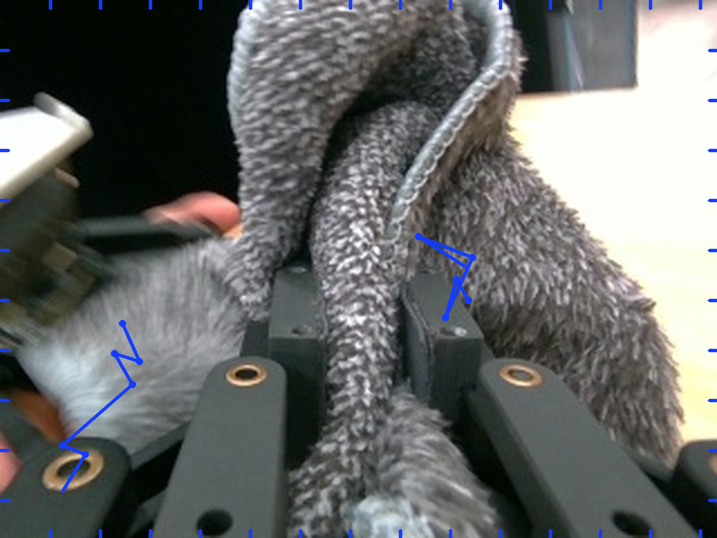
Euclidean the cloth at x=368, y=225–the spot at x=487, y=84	38 millimetres.
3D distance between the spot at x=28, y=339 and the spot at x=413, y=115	135 millimetres.
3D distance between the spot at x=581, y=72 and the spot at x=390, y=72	1879 millimetres.
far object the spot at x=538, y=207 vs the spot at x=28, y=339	The spot at x=28, y=339.
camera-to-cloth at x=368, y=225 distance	92 millimetres.
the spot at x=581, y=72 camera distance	1713 millimetres.
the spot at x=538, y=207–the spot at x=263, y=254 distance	61 millimetres.
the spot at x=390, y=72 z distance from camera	104 millimetres.
